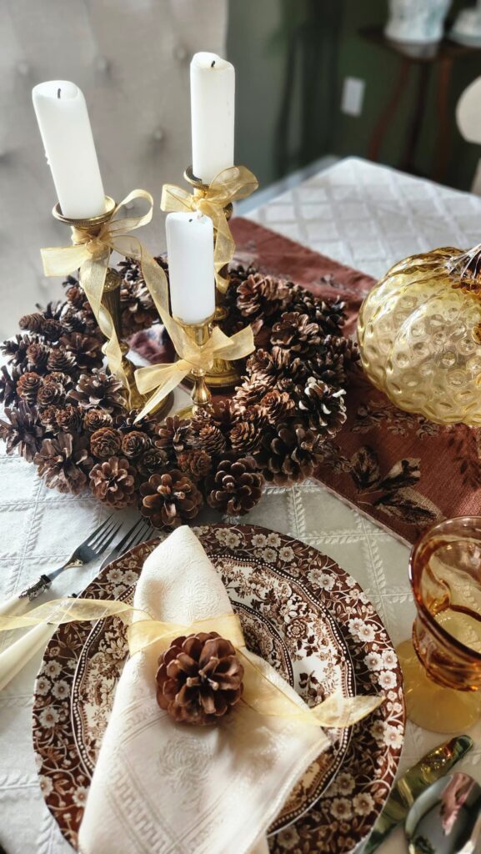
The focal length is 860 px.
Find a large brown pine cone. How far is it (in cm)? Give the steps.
Pixel: (199, 678)
Endpoints: (182, 722), (216, 632)
Apparent span = sqrt((216 - 182)^2 + (722 - 632)^2) = 96 px
True span ≈ 6.7 cm
Distance = focal length * true span / apparent span = 860 * 6.7 / 96 = 60.0 cm
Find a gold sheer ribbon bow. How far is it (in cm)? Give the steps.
Pixel: (98, 267)
Endpoints: (127, 391), (129, 193)
Apparent span = sqrt((129 - 127)^2 + (391 - 193)^2) = 198 px
True span ≈ 17.8 cm
Distance = focal length * true span / apparent span = 860 * 17.8 / 198 = 77.3 cm
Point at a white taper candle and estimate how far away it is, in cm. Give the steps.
Pixel: (69, 147)
Endpoints: (52, 80), (87, 217)
Apparent span = sqrt((87 - 52)^2 + (217 - 80)^2) = 141 px
True span ≈ 11.7 cm
Distance = focal length * true span / apparent span = 860 * 11.7 / 141 = 71.4 cm
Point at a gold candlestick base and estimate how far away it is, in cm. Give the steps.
Pixel: (219, 365)
Endpoints: (191, 166), (223, 388)
Apparent span = sqrt((223 - 191)^2 + (388 - 166)^2) = 224 px
True span ≈ 23.2 cm
Distance = focal length * true span / apparent span = 860 * 23.2 / 224 = 89.1 cm
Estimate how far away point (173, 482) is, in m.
0.748
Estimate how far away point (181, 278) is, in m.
0.717
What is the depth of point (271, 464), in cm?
77.2
